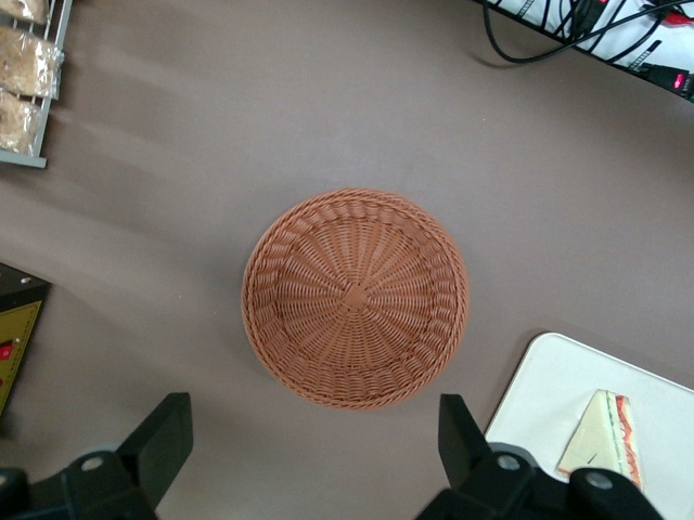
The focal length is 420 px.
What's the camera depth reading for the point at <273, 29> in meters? 0.552m.
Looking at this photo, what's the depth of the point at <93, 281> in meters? Roughly 0.585m from the viewpoint.
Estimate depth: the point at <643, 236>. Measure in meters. It's 0.600m away.
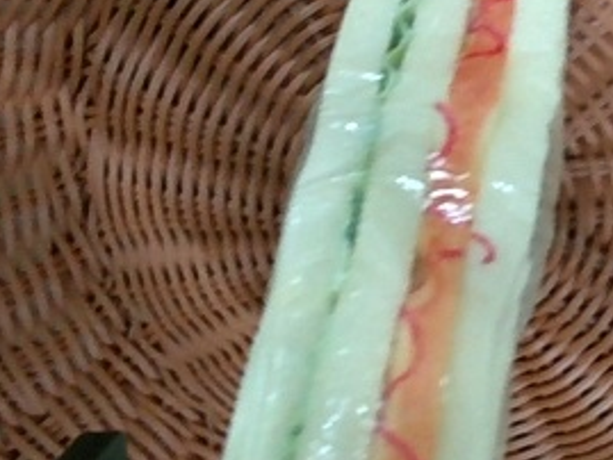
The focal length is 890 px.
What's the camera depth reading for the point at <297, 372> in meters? 0.167m.
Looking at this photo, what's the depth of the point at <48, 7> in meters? Roughly 0.247m from the viewpoint.
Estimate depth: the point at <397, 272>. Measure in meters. It's 0.169m away.
